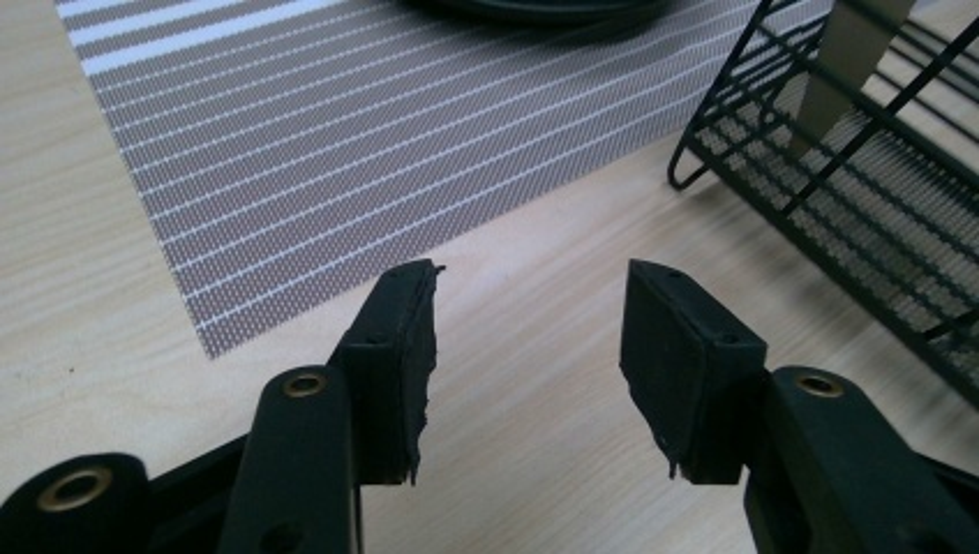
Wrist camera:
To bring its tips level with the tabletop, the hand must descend 5.6 cm.
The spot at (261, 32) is 0.0 cm above the tabletop.
